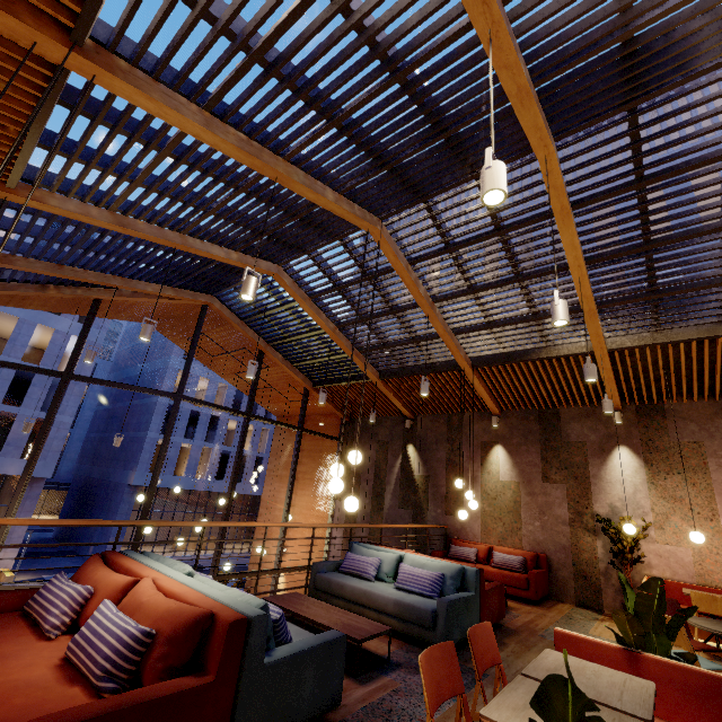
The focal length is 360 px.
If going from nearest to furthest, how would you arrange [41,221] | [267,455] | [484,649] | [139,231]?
[484,649], [139,231], [41,221], [267,455]

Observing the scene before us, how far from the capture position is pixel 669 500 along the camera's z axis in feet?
23.6

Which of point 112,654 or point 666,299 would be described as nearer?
point 112,654

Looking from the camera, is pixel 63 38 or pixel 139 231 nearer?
pixel 63 38

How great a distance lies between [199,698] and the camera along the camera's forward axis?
6.74ft

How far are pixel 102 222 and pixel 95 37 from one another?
9.29ft

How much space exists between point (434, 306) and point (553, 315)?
3.78 meters

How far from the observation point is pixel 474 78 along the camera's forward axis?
3.60 metres

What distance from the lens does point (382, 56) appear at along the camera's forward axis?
339cm

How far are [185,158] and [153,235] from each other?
1.91 meters

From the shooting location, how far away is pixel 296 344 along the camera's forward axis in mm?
10359

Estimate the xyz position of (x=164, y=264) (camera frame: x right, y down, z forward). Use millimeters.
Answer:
(-4020, -1969, 7371)

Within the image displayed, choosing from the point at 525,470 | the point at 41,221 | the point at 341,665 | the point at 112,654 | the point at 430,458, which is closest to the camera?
the point at 112,654

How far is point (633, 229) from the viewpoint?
5148 mm

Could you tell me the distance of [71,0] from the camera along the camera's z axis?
2607mm

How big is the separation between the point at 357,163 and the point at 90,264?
5.80 m

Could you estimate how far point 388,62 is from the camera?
339cm

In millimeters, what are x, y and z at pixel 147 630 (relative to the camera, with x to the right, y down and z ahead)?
(-1310, 1649, 2213)

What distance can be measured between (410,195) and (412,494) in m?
8.22

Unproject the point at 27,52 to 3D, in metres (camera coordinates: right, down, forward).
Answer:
(-2.50, -2.31, 2.70)

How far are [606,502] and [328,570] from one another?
613 centimetres

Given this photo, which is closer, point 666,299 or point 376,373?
point 666,299

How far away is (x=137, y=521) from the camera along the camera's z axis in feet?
13.3
